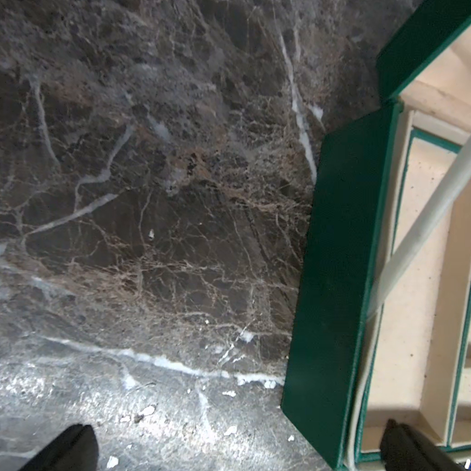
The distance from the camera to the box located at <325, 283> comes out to 0.176 m.
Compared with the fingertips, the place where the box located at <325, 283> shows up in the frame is higher.
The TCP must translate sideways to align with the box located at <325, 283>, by 0.050 m right.
